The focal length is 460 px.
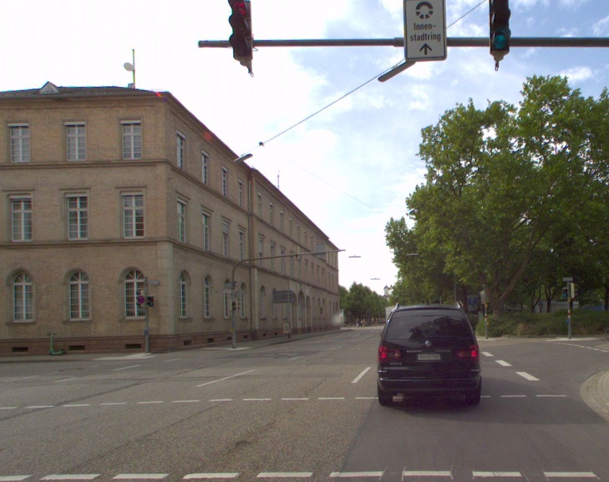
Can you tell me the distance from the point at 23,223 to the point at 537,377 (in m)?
28.4

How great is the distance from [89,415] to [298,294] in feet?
143

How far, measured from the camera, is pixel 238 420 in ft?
22.5

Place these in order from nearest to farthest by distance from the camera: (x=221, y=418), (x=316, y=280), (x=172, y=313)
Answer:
(x=221, y=418) < (x=172, y=313) < (x=316, y=280)

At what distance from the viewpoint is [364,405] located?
7496 millimetres

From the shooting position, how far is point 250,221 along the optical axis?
3934 cm

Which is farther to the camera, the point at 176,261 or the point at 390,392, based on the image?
the point at 176,261

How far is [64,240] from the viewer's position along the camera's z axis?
28.4m

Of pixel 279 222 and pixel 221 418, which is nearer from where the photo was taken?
pixel 221 418

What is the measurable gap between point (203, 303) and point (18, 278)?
29.9 ft

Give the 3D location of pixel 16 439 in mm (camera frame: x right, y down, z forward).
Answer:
(-3666, 2627, 6740)

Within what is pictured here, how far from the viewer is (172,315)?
26590 mm

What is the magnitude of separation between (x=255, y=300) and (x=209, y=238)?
8003mm

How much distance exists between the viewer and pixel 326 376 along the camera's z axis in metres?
11.4

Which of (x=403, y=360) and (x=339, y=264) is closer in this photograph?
(x=403, y=360)

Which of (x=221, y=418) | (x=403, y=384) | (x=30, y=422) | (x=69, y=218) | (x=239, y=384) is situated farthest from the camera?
(x=69, y=218)

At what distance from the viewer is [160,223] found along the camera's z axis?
88.8 ft

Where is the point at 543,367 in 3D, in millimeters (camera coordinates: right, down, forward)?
(6522, 3342, 11124)

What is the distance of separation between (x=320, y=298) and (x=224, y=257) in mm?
30882

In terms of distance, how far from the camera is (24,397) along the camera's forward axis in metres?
11.2

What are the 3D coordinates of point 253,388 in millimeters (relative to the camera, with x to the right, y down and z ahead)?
(-1043, 3190, 10148)

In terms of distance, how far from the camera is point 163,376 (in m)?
13.8

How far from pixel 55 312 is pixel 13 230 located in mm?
5163
